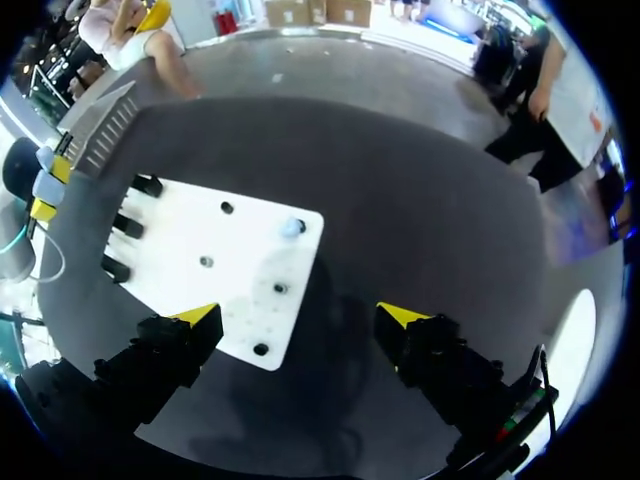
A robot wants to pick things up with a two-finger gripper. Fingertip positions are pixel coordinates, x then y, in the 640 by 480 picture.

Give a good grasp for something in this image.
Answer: [[273, 242], [312, 225]]

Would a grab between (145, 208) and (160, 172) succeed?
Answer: Yes

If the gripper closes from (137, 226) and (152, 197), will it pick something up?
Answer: No

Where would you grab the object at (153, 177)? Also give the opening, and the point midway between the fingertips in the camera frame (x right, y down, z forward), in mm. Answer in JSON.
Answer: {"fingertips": [[143, 203], [154, 172]], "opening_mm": 49, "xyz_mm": [-220, -63, 228]}

